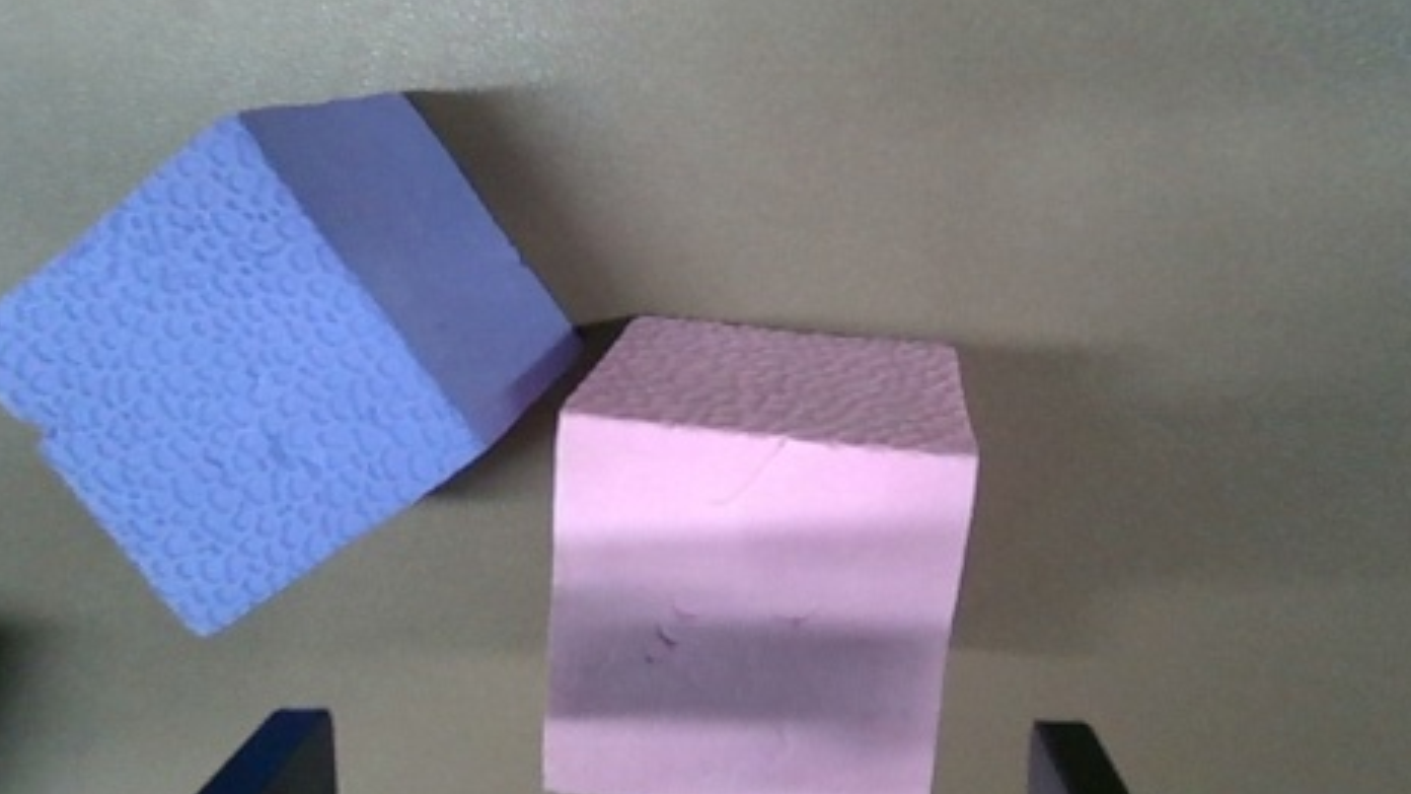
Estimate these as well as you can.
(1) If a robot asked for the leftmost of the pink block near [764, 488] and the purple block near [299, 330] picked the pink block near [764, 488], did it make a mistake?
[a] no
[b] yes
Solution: b
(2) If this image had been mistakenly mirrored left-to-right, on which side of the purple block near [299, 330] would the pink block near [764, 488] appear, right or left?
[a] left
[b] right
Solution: a
